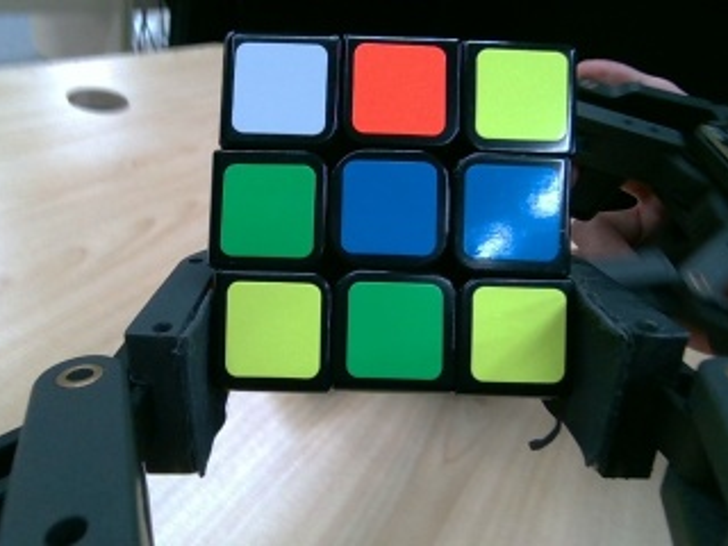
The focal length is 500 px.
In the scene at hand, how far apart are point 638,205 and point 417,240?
18.2 centimetres

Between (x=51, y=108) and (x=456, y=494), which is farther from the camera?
(x=51, y=108)

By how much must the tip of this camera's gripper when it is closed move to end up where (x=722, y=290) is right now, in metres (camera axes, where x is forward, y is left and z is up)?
(0.050, -0.112, 0.002)

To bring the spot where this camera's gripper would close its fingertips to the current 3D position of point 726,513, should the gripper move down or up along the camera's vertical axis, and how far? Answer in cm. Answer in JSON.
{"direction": "down", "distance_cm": 2.2}

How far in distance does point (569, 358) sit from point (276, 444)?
0.519 feet

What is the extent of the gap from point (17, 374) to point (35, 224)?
0.110m

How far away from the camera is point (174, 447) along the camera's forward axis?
7.3 centimetres

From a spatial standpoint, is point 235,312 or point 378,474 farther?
point 378,474

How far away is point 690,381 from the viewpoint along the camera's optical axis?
0.076 m

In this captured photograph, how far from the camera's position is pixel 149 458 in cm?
7.3

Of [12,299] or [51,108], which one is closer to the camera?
[12,299]

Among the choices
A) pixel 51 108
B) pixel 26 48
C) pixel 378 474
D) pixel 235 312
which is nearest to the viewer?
pixel 235 312

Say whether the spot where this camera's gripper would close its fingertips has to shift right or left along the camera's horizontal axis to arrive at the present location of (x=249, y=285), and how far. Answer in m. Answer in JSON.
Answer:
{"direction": "left", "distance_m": 0.021}

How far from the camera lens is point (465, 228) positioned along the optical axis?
86mm

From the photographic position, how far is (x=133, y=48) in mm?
1696

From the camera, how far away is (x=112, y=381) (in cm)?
6.6

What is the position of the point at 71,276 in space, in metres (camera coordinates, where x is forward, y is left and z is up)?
(0.249, 0.154, -0.002)

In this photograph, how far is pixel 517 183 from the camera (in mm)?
87

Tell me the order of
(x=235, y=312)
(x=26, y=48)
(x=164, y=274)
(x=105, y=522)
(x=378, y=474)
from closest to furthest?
(x=105, y=522) < (x=235, y=312) < (x=378, y=474) < (x=164, y=274) < (x=26, y=48)

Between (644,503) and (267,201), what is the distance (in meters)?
0.261

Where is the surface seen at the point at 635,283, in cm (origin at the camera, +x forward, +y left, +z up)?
(16.8, -8.8, -0.3)

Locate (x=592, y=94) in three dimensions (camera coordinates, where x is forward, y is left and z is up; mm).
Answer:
(201, -90, 71)

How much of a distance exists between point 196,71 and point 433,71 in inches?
20.02

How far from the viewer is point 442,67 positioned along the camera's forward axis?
86mm

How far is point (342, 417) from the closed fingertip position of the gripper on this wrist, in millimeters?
136

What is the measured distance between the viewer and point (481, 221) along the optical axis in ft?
0.283
